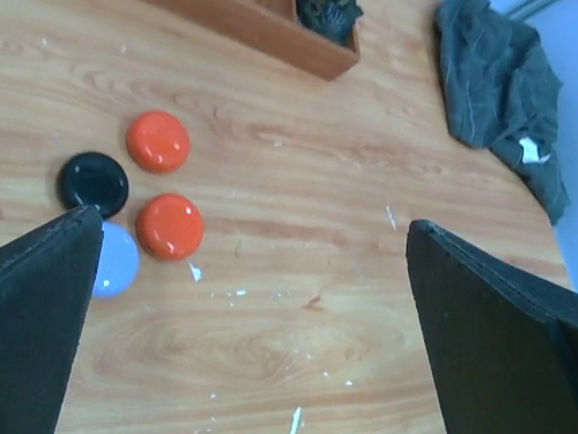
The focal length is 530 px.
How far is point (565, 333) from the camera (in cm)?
7.3
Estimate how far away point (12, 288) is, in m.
0.098
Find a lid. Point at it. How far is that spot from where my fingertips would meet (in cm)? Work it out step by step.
Where the fingertips would meet: at (250, 226), depth ≈ 14.9 cm
Lid: at (92, 179), depth ≈ 35.4 cm
Ahead = object depth - fingertip depth = 35.4 - 14.9 = 20.5 cm
Right of the fingertips ≈ -10.7 cm
Down from the fingertips ≈ -0.6 cm
Straight-line distance = √(ahead² + right² + down²) = √(20.5² + (-10.7)² + (-0.6)²) = 23.1 cm
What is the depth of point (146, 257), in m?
0.377
